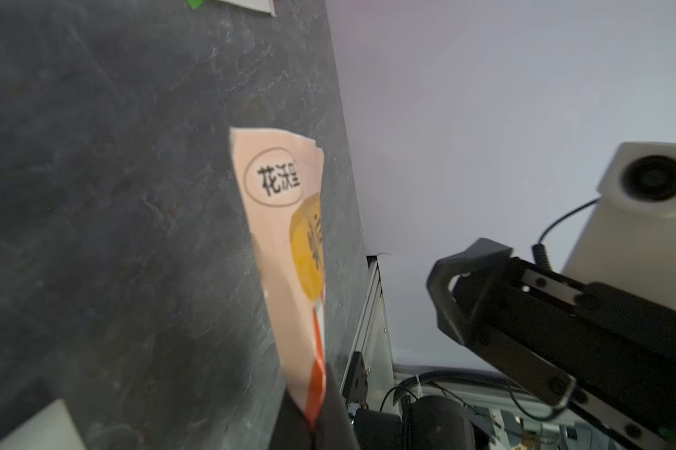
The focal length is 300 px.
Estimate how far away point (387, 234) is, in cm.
57.7
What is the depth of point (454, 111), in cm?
46.3
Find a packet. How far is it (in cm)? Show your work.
Position in the image: (277, 159)
Opposite edges: (276, 129), (285, 374)
Apparent size = sqrt((285 - 276)^2 + (374 - 129)^2) = 245 px
Physical size ≈ 6.0 cm
Depth = focal length * physical size / apparent size = 300 * 6.0 / 245 = 7.3 cm
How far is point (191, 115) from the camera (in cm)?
16.7
